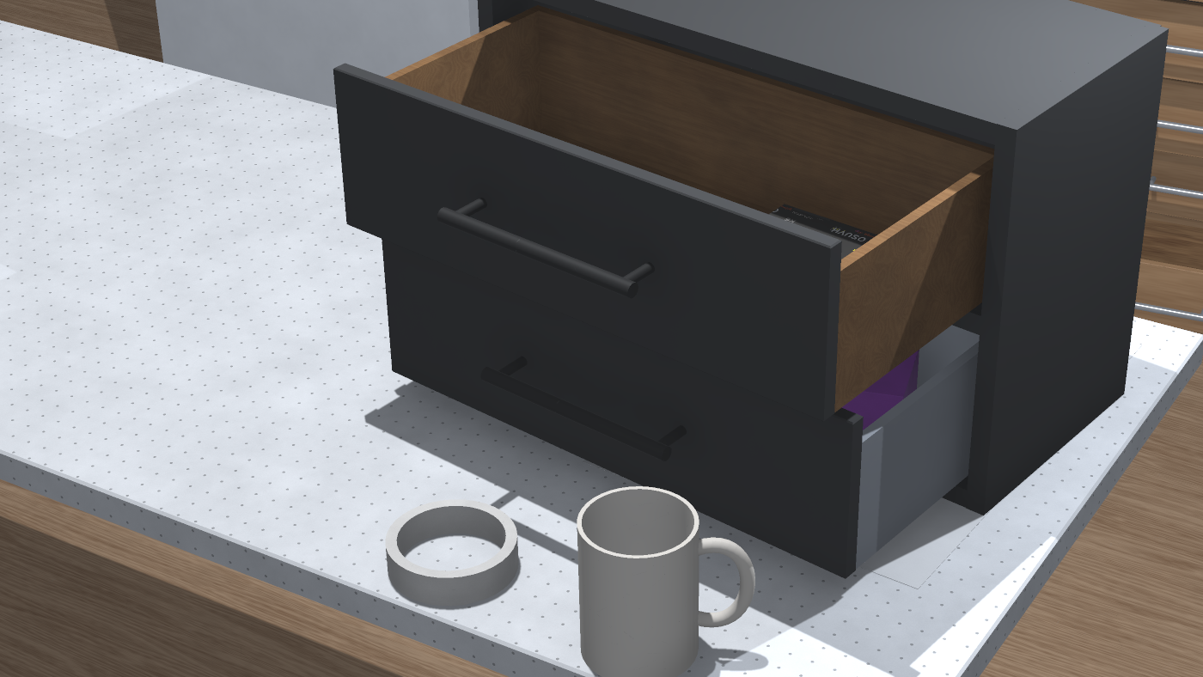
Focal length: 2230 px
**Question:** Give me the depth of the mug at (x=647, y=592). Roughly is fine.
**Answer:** 1.4 m

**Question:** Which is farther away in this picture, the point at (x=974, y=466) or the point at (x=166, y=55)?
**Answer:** The point at (x=166, y=55)

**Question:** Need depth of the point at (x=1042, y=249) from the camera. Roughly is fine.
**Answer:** 1.5 m

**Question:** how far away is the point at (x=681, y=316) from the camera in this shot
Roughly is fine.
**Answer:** 1.5 m

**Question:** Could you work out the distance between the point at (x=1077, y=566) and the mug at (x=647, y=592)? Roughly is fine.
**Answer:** 1.7 m

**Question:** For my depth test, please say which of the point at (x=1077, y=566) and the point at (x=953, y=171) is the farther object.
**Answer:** The point at (x=1077, y=566)

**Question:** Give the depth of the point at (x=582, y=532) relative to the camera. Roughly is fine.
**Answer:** 1.4 m

